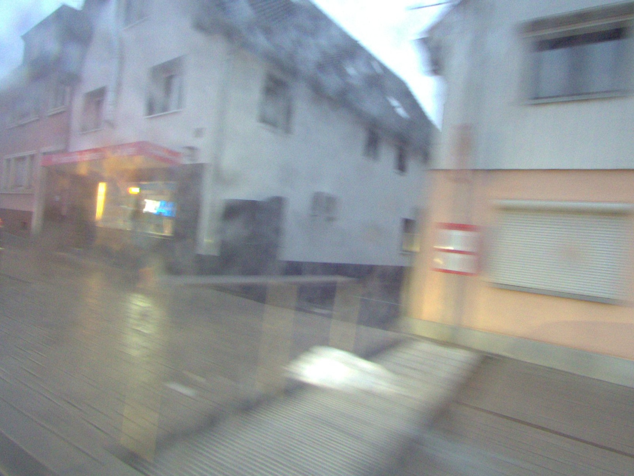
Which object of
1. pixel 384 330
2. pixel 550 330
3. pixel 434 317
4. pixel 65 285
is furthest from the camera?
pixel 384 330

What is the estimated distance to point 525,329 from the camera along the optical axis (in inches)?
224

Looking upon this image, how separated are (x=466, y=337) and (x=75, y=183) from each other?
44.5 feet

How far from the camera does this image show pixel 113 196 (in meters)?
12.0

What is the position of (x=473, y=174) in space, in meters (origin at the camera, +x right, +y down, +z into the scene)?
(2.53, -0.99, 6.27)

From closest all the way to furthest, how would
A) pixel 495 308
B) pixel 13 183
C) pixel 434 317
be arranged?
pixel 495 308 < pixel 434 317 < pixel 13 183

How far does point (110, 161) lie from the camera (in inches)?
403

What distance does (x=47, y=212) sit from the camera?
53.0 ft

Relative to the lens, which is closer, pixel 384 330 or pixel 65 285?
pixel 65 285

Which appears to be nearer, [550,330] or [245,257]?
[550,330]

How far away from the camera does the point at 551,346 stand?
5448mm

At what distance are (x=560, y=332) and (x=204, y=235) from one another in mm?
7047

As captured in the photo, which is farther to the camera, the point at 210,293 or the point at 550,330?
the point at 210,293

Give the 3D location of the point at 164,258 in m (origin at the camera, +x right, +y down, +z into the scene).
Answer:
(-3.63, 0.48, 9.45)

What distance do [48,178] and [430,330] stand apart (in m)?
16.7

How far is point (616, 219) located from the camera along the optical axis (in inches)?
204

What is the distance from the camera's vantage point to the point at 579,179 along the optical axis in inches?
214

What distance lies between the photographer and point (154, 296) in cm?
741

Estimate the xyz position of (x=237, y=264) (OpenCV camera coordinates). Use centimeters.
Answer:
(-179, 58, 894)

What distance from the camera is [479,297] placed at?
6085 mm

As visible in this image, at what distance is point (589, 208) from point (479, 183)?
1.55 meters

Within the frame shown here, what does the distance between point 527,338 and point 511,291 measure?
2.29 feet

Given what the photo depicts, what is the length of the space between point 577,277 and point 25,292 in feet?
28.5
